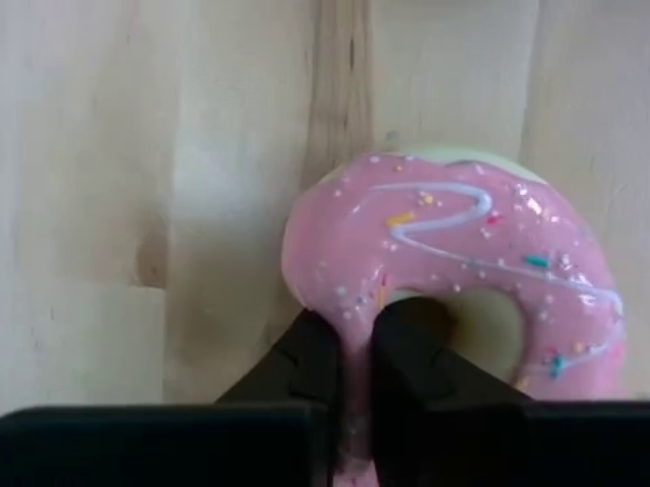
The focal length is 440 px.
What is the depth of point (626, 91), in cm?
10.8
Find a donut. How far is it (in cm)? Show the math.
Position in the image: (432, 222)
Endpoints: (326, 319), (598, 246)
Size in the image = √((598 − 326)² + (319 − 246)²) = 282 px
True size ≈ 5.9 cm
Depth = focal length × true size / size in the image = 440 × 5.9 / 282 = 9.2 cm
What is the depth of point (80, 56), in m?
0.113
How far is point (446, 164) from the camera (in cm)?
9.0
